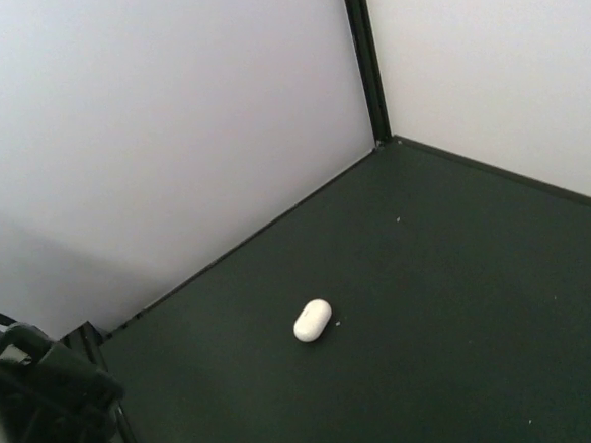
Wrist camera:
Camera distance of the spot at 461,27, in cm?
about 67.9cm
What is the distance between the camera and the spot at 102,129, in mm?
about 660mm
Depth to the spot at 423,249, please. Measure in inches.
about 26.7in
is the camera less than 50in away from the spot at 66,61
yes
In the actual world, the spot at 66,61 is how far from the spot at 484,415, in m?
about 0.689m
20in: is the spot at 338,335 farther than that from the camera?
yes
